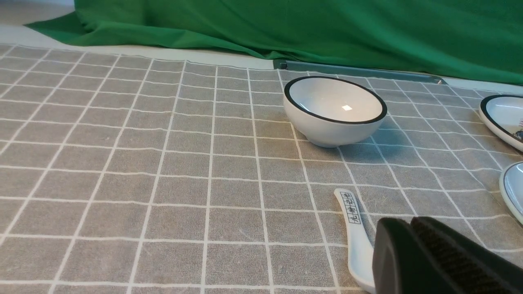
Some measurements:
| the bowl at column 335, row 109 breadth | 11cm |
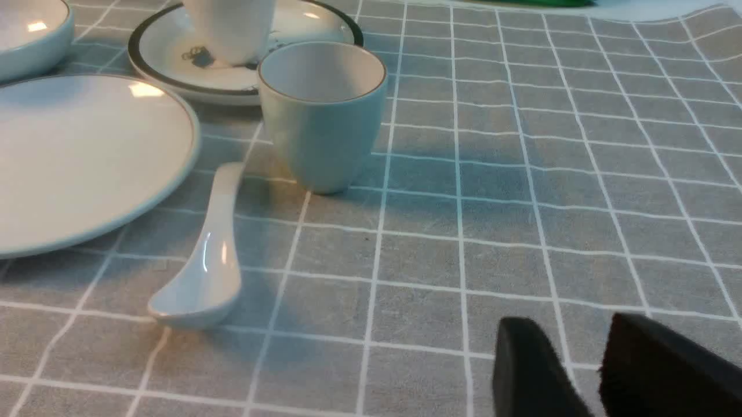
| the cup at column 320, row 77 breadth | 7cm |
